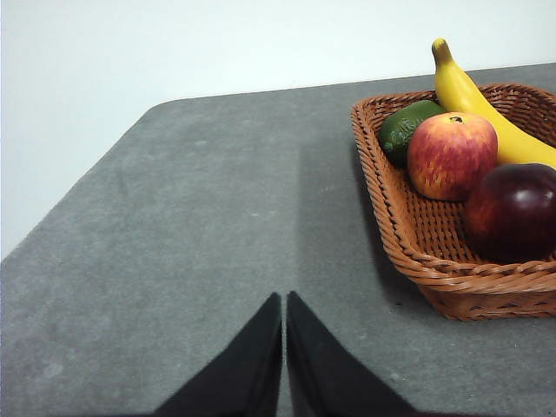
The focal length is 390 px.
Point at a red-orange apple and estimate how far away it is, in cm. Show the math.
Location: (453, 149)
Endpoints: (449, 199), (455, 112)
Apparent span = √((455 − 449)² + (199 − 112)²) = 87 px
Physical span ≈ 7.2 cm
Depth = focal length × physical span ÷ apparent span = 390 × 7.2 ÷ 87 = 32.3 cm
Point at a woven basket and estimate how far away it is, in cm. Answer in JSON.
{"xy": [467, 287], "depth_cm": 20.1}
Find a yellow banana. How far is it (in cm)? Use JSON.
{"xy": [458, 95], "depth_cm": 38.0}
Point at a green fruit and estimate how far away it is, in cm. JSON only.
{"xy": [398, 126], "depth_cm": 37.4}
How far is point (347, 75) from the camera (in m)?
0.695
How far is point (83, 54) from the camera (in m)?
0.693
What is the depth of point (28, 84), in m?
0.720
